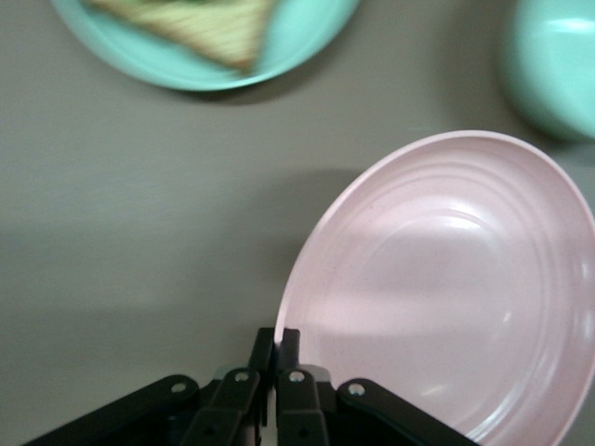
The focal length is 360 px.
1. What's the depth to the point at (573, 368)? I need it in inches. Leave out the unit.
8.1
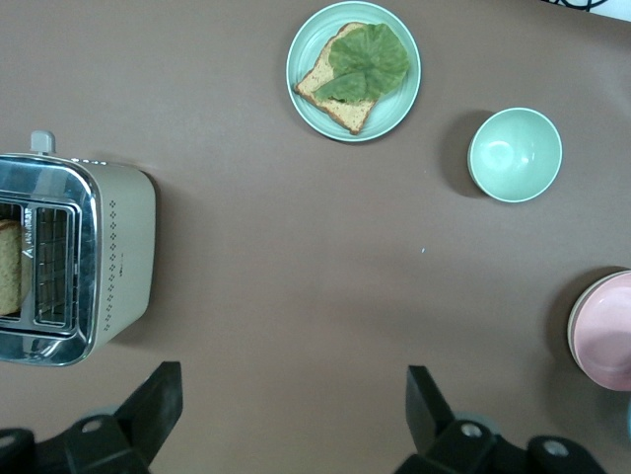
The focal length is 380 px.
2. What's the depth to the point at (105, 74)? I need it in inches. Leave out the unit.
22.8
